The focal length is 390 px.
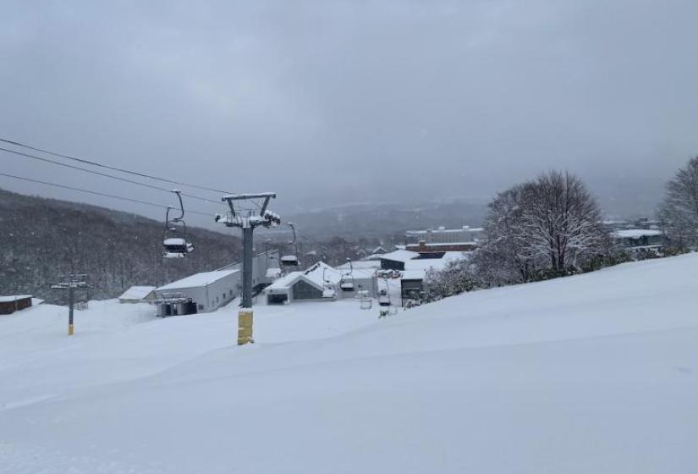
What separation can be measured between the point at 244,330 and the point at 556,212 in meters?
16.3

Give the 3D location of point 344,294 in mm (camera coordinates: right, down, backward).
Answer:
(-519, 7008, -47625)

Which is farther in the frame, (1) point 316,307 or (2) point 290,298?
(2) point 290,298

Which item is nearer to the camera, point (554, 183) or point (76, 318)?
point (554, 183)

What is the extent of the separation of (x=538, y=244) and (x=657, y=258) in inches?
248

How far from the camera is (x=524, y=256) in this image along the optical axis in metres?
21.2

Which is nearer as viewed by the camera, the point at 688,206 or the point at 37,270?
the point at 688,206

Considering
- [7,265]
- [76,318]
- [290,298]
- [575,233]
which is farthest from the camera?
[7,265]

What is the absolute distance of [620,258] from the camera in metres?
13.6

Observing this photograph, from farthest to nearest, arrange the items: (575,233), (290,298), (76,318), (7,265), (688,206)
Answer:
(7,265) → (290,298) → (76,318) → (688,206) → (575,233)

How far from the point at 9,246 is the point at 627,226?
105m

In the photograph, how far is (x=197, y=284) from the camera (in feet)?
126

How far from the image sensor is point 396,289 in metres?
50.6

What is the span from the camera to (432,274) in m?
36.7

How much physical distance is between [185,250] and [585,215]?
18.9 metres

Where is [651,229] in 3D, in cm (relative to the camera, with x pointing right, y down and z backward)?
(3844, -91, -4925)

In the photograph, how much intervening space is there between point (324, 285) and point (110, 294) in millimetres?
50280

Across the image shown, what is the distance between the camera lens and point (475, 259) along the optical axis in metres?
27.2

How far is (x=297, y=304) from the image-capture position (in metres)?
38.9

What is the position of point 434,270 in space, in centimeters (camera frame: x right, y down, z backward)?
(870, 340, -3950)

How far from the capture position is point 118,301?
4409 cm

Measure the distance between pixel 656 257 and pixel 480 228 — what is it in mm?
17547

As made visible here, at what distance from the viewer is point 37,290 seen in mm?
66188
